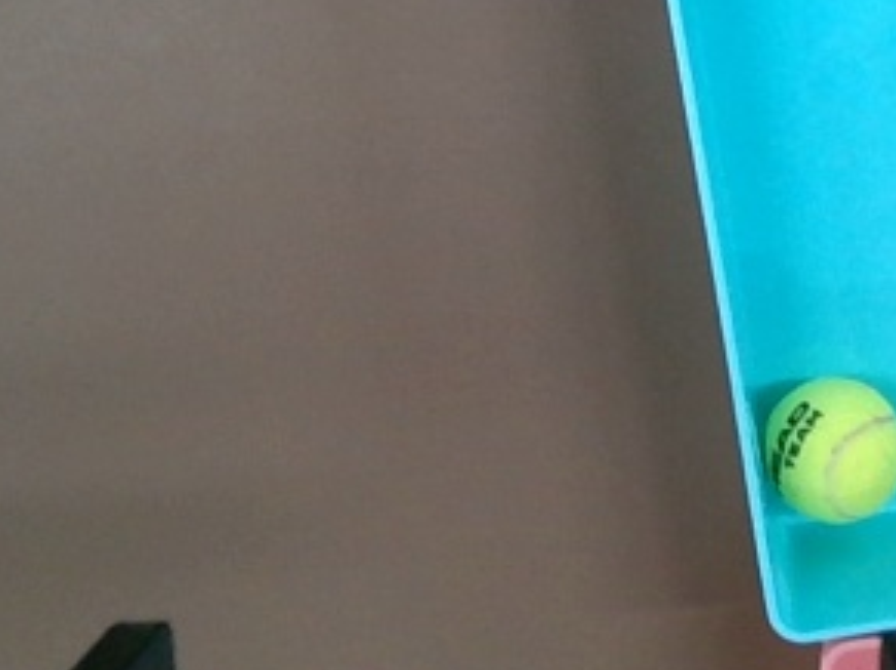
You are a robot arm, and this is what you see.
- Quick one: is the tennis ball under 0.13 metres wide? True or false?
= true
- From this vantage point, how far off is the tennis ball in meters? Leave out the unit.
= 0.53
